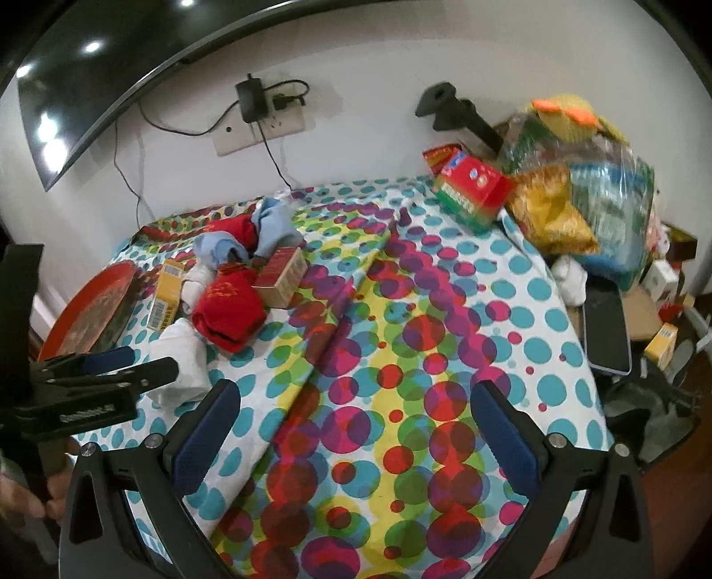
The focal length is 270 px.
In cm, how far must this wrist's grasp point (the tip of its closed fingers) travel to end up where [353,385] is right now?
6.4

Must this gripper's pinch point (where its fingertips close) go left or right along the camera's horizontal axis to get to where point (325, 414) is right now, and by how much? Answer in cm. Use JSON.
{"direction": "left", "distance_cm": 2.1}

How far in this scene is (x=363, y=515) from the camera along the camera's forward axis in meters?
0.124

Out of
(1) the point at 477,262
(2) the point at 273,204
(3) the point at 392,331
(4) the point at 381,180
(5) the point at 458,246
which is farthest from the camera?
(4) the point at 381,180

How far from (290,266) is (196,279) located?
0.406 feet

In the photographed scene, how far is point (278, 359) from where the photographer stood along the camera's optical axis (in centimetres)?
21.6

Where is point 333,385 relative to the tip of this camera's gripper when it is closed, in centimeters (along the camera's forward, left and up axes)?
(6.2, 1.7, -2.3)

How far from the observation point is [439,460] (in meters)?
0.139

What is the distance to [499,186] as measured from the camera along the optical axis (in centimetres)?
24.4

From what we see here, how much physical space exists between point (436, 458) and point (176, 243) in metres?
0.551

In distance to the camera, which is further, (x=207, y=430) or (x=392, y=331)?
(x=392, y=331)

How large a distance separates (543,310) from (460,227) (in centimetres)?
14.7

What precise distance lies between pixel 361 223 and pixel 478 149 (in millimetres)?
260

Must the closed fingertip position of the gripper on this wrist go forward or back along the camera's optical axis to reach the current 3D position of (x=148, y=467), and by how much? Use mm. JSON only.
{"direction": "back", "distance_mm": 81}

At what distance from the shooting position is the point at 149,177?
421 mm

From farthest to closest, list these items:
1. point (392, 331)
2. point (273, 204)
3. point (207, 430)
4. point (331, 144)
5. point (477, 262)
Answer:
1. point (331, 144)
2. point (273, 204)
3. point (477, 262)
4. point (392, 331)
5. point (207, 430)

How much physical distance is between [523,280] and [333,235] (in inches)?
8.87

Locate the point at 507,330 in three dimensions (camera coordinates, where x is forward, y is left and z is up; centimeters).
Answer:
(19.3, -12.1, -2.2)

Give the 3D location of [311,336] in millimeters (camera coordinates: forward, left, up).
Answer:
(211, 34, -26)

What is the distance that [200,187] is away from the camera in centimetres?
45.2

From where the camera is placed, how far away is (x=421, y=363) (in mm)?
191

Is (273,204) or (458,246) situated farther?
(273,204)

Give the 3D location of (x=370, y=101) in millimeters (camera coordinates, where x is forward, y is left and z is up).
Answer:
(346, -23, 316)

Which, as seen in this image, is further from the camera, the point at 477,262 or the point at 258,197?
the point at 258,197

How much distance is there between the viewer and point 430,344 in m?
0.201

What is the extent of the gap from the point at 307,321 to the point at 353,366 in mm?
65

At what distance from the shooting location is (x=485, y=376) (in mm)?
172
